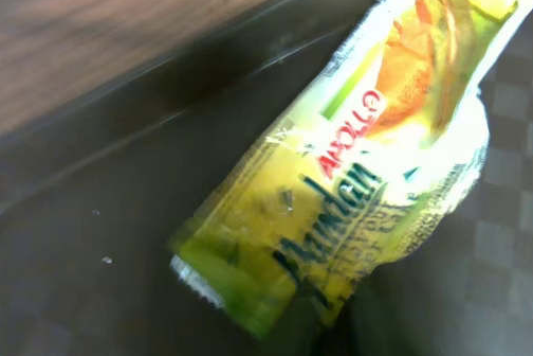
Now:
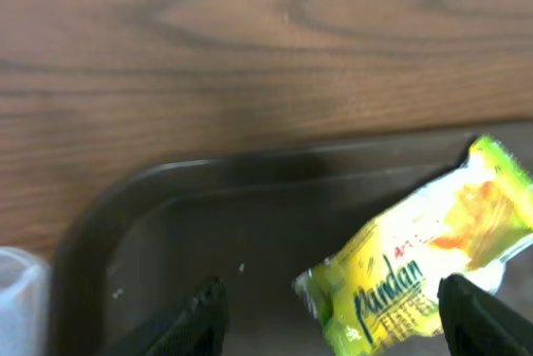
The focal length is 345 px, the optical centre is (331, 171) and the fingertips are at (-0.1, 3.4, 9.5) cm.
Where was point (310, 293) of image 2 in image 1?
[198, 277]
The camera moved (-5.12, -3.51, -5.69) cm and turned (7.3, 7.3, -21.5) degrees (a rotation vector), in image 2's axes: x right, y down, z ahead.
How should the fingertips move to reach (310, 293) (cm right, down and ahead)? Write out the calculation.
Match in image 1: (198, 277)
Lens distortion: small
With the camera's turn undone = (198, 277) rotated by (-7.3, -7.3, 21.5) degrees = (96, 263)
Shift in x = 96 − 310 = -214 px
Pixels from centre = 96 − 331 = -235 px
Depth = (focal length × move right − pixels from centre × move ahead) ÷ shift = (345 × (-5.12) − (-235) × (-5.69)) ÷ (-214) = (-1766.4 − 1337.15) ÷ (-214) = -3103.55 ÷ (-214) = 14.5 cm
Right of the camera = (x − centre x) × depth ÷ focal length = (310 − 331) × 14.5 ÷ 345 = -0.9 cm
Down from the camera = (y − centre y) × depth ÷ focal length = (293 − 171) × 14.5 ÷ 345 = 5.1 cm
Offset = (right, down, depth) − fingertips = (-0.9, 5.1, 14.5) − (-0.1, 3.4, 9.5) = (-0.8, 1.7, 5.0) cm
Would closing now pinch that exact spot? no
